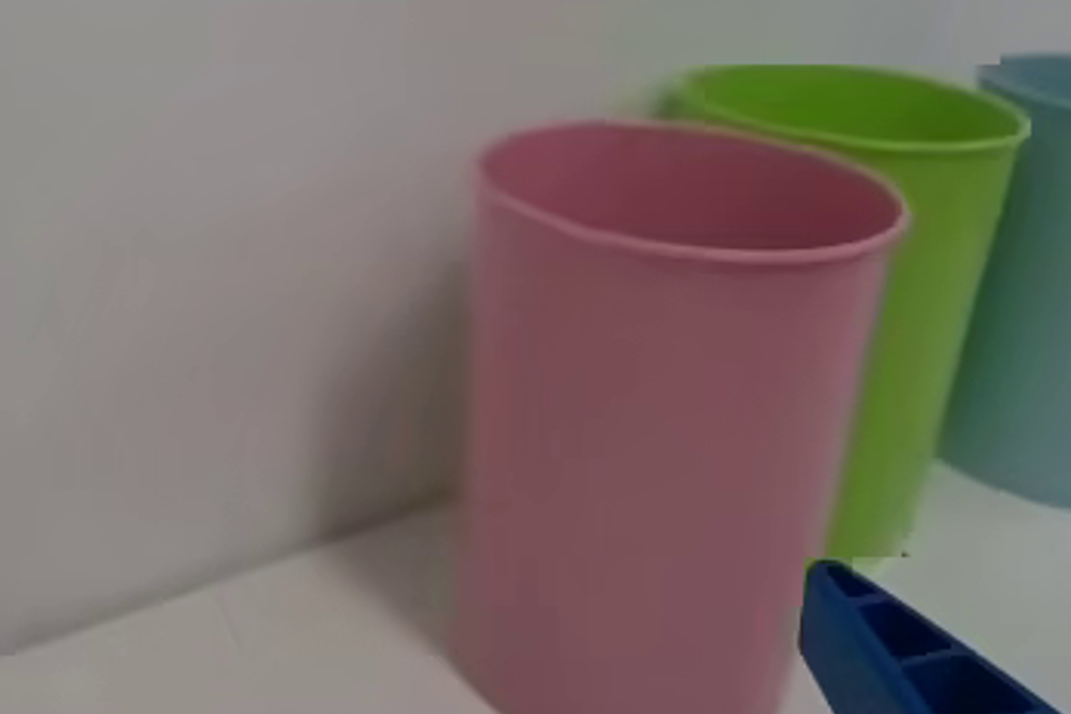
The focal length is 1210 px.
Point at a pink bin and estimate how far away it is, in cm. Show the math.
Pixel: (669, 432)
Endpoints: (466, 432), (843, 454)
Size in pixels = √((843 − 466)² + (454 − 432)²) = 378 px
Real size ≈ 14.2 cm
Distance from the camera = focal length × real size ÷ size in pixels = 1210 × 14.2 ÷ 378 = 45.5 cm
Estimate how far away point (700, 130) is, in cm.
53.3
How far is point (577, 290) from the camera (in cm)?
41.5
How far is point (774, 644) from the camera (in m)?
0.48
